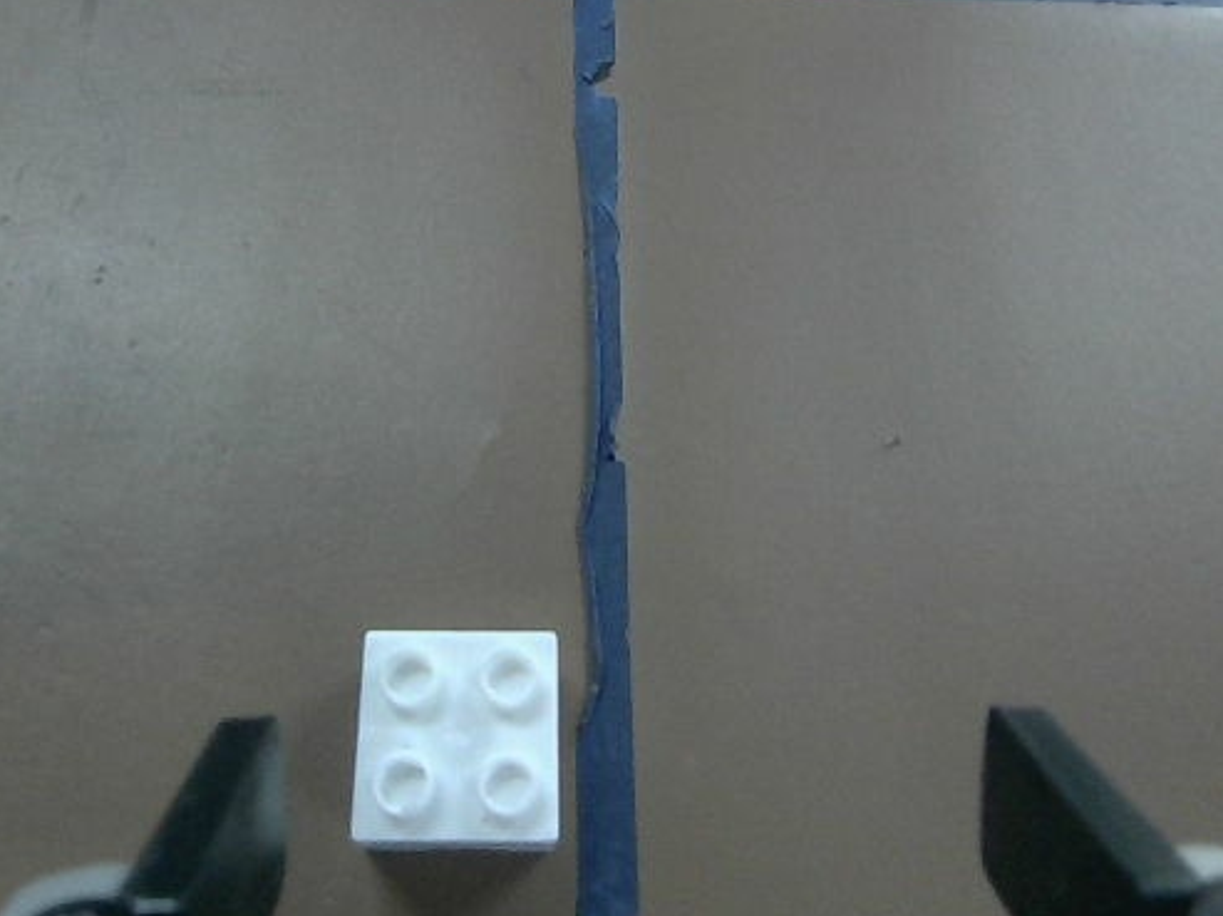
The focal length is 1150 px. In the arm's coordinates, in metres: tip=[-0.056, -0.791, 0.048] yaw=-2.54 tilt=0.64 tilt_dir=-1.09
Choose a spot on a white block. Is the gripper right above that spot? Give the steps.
White block: pixel (455, 760)
Going straight down, the gripper lands at: (591, 790)
Error right in the image ≈ -0.023 m
Error up in the image ≈ 0.001 m
Image right, in the arm's axes = (cos(yaw), sin(yaw)) = (cos(-2.54), sin(-2.54)) = (-0.824, -0.566)
Image up, in the arm's axes = (-sin(yaw), cos(yaw)) = (0.566, -0.824)
Move = error right · image right + error up · image up = -0.023 · (-0.824, -0.566) + 0.001 · (0.566, -0.824) = (0.020, 0.012) m
Target = tip + move = (-0.056, -0.791) + (0.020, 0.012) = (-0.036, -0.779) m
Length of the move = √(0.020² + 0.012²) = 0.023 m
Lined up (within 0.02 m)? 0.023 ≥ 0.02, so no
